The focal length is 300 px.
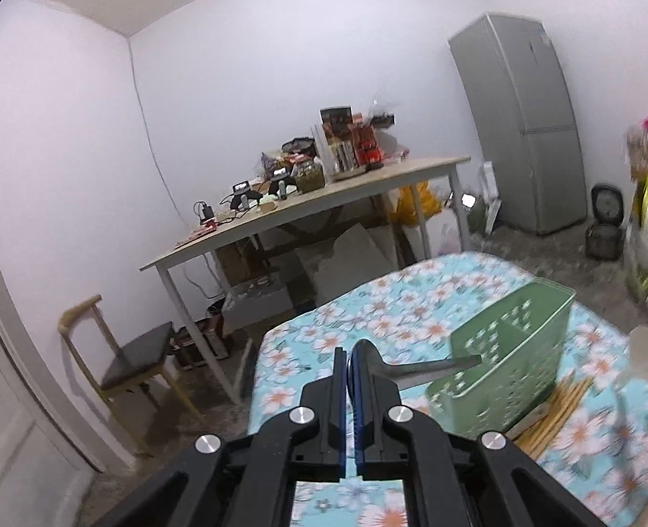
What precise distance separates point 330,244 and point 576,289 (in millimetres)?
1354

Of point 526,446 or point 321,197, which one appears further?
point 321,197

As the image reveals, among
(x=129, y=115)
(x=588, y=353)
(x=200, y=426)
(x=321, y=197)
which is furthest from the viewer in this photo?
(x=129, y=115)

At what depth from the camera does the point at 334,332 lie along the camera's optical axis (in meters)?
0.576

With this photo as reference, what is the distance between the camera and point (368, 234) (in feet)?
5.046

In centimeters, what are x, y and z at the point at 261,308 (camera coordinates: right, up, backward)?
(-25.7, -18.1, -119.3)

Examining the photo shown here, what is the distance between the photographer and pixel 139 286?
152.6 cm

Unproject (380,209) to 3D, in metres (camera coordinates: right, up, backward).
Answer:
(0.371, 0.363, -1.928)

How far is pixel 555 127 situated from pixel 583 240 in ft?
2.652

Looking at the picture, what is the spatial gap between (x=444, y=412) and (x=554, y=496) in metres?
0.197

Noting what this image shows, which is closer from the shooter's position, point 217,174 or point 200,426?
point 200,426

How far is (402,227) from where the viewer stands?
1.844m

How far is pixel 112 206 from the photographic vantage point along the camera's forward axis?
144.6cm

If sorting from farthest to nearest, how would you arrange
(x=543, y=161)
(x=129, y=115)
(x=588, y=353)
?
(x=129, y=115)
(x=543, y=161)
(x=588, y=353)

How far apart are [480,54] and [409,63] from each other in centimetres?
57.4

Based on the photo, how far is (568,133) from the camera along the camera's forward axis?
1448 millimetres

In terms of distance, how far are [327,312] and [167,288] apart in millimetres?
707

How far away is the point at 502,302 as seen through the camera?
269 millimetres

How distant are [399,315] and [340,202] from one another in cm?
50.0

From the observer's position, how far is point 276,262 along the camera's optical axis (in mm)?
1900

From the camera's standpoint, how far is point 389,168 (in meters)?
1.204

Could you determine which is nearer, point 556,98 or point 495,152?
point 556,98

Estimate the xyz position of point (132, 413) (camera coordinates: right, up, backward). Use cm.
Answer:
(-94.8, -69.8, -109.1)
